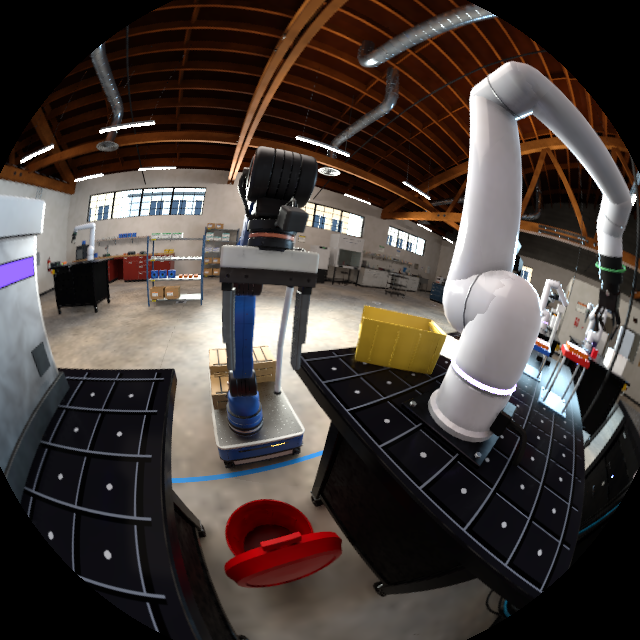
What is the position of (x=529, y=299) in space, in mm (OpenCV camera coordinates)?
(326, -32, 214)

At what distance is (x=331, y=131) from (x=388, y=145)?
195.2 cm

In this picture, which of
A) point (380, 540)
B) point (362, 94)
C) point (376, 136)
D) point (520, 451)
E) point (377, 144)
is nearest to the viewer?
point (520, 451)

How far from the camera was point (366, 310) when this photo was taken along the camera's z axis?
664 millimetres

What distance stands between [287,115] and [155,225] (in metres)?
5.553

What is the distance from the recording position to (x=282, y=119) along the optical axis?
163.98 inches

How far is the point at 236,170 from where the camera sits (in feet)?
15.301

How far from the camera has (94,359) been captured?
1.448 metres

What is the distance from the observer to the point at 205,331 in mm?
2793

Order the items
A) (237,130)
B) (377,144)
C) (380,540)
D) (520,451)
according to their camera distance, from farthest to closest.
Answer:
(377,144)
(237,130)
(380,540)
(520,451)

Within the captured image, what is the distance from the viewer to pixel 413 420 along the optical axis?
0.353 metres

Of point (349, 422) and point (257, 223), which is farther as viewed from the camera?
point (349, 422)

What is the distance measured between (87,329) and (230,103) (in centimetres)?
614.5

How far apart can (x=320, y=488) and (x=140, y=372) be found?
3.009ft

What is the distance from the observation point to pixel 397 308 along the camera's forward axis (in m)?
6.184

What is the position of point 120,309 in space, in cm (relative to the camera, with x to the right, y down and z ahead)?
(-396.6, -20.9, 288.9)

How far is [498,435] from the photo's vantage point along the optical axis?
0.252 meters

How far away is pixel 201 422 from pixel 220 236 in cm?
701.3

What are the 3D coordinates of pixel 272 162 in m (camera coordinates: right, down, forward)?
(-0.058, -0.191, 0.204)

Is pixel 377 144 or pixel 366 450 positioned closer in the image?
pixel 366 450

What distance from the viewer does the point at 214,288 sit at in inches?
211.03

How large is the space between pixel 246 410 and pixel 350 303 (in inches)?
199.52

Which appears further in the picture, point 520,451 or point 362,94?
point 362,94
